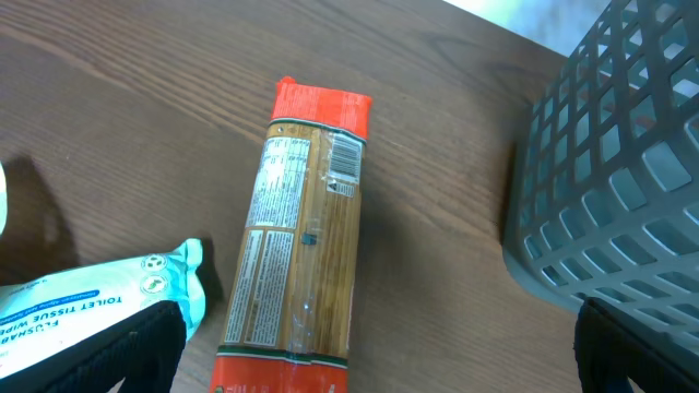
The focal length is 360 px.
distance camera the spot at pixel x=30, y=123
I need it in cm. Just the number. 28.0
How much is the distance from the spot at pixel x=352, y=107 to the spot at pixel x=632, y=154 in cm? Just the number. 21.2
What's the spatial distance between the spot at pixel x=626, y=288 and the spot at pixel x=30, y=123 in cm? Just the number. 45.1
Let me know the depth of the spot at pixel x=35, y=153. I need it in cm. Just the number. 27.0
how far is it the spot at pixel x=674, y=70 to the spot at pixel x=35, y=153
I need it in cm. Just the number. 42.4
